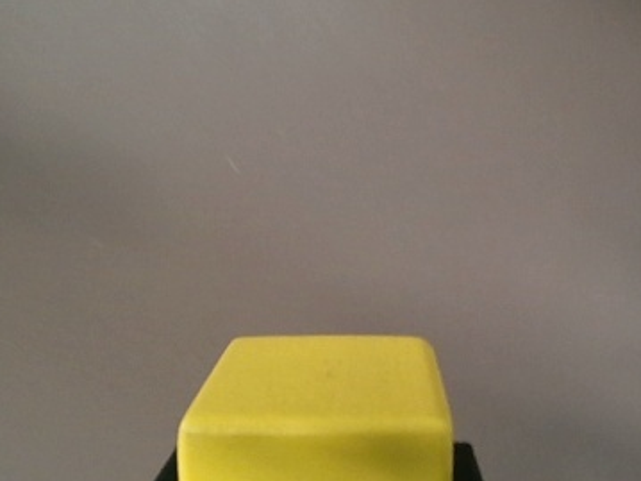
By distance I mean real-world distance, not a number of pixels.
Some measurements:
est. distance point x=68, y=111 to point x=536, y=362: 31.5 centimeters
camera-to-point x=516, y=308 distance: 40.9 centimeters
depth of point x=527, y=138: 39.3 centimeters
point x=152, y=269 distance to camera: 42.3 centimeters
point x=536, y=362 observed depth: 41.3 centimeters
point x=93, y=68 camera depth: 40.8 centimeters
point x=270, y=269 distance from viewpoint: 41.7 centimeters
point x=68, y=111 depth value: 41.3 centimeters
